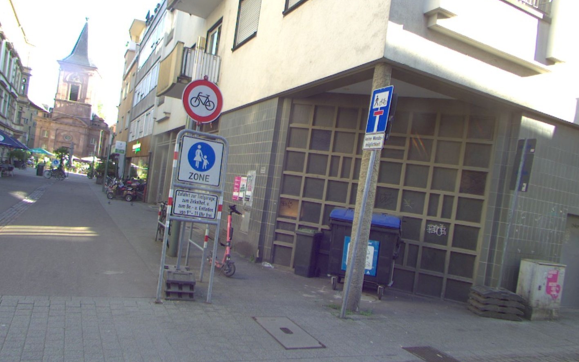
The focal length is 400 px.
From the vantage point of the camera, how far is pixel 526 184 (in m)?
7.24

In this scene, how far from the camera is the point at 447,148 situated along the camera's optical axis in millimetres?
8155

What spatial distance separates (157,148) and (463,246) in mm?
17557

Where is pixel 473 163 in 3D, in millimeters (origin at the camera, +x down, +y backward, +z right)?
(-310, -8006, 3451)

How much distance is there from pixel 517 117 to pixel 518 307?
3.24 meters

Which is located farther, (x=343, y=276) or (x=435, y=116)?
(x=435, y=116)

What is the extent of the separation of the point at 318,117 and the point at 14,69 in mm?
49215

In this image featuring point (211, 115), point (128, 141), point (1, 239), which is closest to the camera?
point (211, 115)

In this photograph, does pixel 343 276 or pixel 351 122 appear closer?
pixel 343 276

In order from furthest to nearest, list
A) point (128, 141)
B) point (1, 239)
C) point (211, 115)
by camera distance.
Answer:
point (128, 141) > point (1, 239) > point (211, 115)

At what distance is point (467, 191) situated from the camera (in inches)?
315

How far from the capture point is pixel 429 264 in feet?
26.6

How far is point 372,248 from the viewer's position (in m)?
7.15

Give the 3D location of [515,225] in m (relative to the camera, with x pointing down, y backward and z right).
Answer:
(0.78, -7.69, 4.04)

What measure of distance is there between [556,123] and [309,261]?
17.4 ft

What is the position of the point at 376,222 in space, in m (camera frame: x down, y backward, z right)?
(0.70, -7.18, 1.49)

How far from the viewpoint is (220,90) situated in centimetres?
575

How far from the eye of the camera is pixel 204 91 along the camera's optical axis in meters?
5.60

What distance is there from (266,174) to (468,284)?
4.51 meters

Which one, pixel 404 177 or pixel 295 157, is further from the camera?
pixel 295 157

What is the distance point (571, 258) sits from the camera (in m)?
9.29

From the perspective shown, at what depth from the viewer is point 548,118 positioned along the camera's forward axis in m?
8.09

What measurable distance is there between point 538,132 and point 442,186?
1920 mm
